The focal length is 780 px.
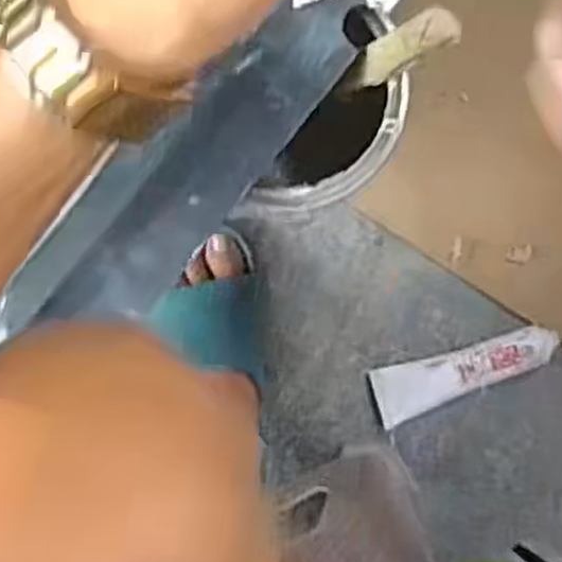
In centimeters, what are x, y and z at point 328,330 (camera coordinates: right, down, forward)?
(4.5, 4.3, 72.4)

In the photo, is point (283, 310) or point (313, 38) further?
point (283, 310)

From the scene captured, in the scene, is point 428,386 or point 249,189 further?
point 428,386

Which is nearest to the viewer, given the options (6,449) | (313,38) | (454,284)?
(6,449)

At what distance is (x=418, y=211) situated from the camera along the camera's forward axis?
75.1 centimetres

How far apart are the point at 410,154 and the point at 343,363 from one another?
20.5 cm

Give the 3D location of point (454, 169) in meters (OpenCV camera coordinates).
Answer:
(0.167, -0.108, 0.734)

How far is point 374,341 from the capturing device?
724 mm

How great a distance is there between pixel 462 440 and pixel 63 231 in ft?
1.39

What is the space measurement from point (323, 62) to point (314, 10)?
0.106 feet

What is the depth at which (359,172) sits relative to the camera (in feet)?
1.65

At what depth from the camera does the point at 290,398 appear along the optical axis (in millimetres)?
750

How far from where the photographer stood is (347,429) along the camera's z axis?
0.73 meters

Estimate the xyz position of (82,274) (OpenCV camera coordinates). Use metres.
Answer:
(-0.119, -0.007, 0.518)

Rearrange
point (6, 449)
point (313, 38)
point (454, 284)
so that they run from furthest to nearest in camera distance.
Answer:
point (454, 284)
point (313, 38)
point (6, 449)

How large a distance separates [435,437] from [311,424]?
116 millimetres

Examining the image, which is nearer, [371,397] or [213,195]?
[213,195]

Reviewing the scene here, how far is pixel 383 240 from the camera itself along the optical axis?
704 millimetres

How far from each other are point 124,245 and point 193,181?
0.06 m

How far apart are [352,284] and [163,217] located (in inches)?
10.10

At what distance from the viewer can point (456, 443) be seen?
2.449ft

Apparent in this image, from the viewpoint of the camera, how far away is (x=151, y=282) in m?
0.51

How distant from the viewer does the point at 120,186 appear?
1.642ft
